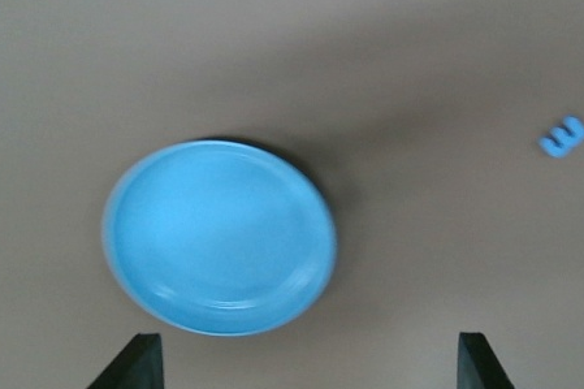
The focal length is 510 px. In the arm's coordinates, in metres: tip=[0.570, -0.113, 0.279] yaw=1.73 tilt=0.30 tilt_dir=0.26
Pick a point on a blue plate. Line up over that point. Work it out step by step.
Blue plate: at (220, 237)
Spot straight below the gripper: (319, 101)
Error right in the picture ≈ -0.095 m
Error up in the picture ≈ -0.123 m
Picture right, in the arm's axes = (cos(yaw), sin(yaw)) = (cos(1.73), sin(1.73)) = (-0.159, 0.987)
Picture up, in the arm's axes = (-sin(yaw), cos(yaw)) = (-0.987, -0.159)
Move = error right · picture right + error up · picture up = -0.095 · (-0.159, 0.987) + (-0.123) · (-0.987, -0.159) = (0.137, -0.074) m
New position = tip + move = (0.570, -0.113) + (0.137, -0.074) = (0.707, -0.187) m
Length of the move = √(0.137² + (-0.074)²) = 0.156 m
Already lined up (within 0.02 m)? 0.156 ≥ 0.02, so no
